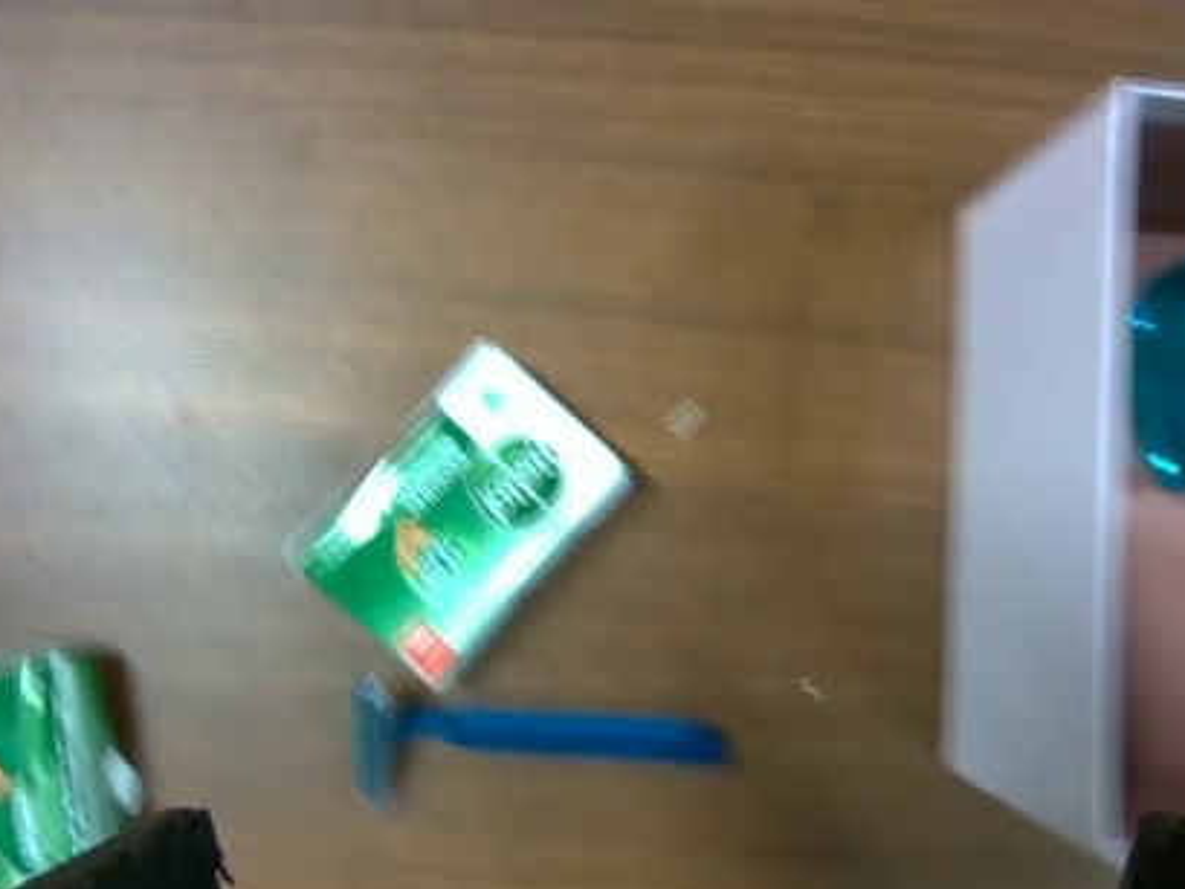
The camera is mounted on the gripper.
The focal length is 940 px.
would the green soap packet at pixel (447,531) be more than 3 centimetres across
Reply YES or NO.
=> YES.
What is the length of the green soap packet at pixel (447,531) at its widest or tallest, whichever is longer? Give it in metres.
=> I'd guess 0.086 metres.
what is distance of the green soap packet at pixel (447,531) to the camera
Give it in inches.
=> Somewhere near 10.7 inches.
